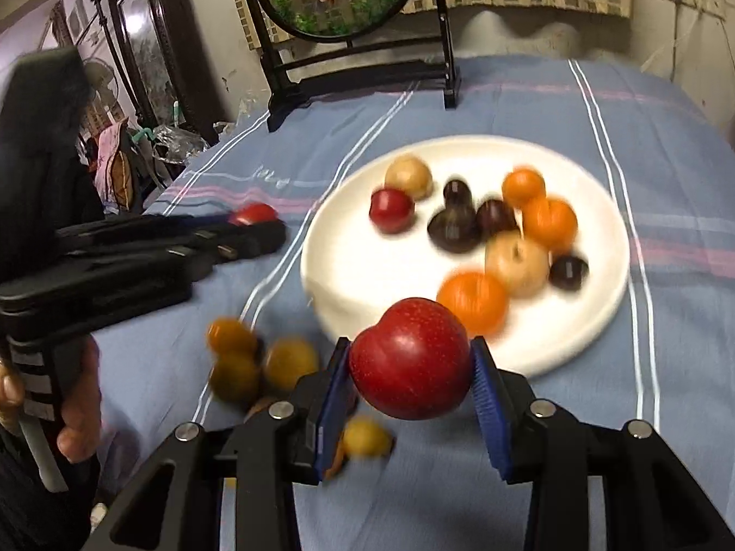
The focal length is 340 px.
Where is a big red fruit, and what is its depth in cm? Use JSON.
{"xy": [410, 366], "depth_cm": 9.7}
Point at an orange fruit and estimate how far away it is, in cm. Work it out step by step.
Location: (476, 297)
Opposite edges: (452, 274), (502, 326)
Size in the image = sqrt((502 - 452)^2 + (326 - 274)^2) = 72 px
True size ≈ 4.4 cm
Depth = focal length * true size / size in the image = 340 * 4.4 / 72 = 20.8 cm
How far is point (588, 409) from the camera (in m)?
0.167
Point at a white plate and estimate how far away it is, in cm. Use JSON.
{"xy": [356, 270], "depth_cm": 27.2}
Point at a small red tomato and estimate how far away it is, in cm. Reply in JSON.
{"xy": [253, 214], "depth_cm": 16.8}
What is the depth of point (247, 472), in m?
0.050
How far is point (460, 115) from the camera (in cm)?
45.0
